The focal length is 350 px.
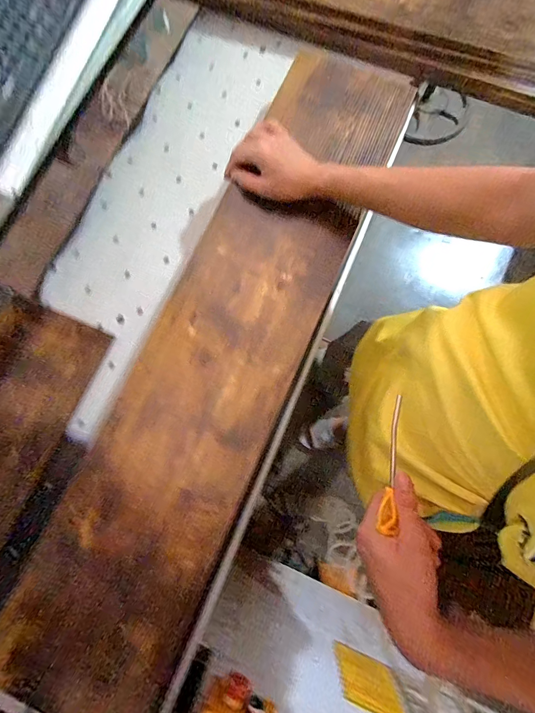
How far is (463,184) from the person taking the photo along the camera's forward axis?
0.385 metres

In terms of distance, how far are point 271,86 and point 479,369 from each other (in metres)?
0.637

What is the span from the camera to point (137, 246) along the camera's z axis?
61.4 cm

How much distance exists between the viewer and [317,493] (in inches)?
53.82

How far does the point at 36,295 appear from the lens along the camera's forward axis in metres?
0.596

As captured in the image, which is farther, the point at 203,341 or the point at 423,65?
the point at 423,65

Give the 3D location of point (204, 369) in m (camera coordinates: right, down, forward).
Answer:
(-0.087, 0.018, 0.493)

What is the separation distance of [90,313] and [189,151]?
1.137 ft

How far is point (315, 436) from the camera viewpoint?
4.612 ft

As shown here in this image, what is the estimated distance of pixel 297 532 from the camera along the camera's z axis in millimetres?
1310

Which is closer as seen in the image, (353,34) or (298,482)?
(353,34)

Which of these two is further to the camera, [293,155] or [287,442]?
[287,442]

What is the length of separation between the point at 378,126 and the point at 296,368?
0.426 metres

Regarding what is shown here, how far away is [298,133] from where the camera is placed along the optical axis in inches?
21.02

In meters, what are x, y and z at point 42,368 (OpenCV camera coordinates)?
(-0.351, 0.018, 0.566)

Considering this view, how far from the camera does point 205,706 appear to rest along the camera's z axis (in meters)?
0.504

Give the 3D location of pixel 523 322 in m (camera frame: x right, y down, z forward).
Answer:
(0.231, -0.031, 0.299)

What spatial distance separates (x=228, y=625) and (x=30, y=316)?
764 mm

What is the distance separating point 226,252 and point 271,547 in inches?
44.55

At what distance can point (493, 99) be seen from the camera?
61.0 centimetres

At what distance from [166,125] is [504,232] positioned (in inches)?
23.93

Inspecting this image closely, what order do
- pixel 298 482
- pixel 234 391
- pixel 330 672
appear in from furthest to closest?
pixel 298 482
pixel 330 672
pixel 234 391

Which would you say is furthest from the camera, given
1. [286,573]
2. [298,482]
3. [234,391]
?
[298,482]
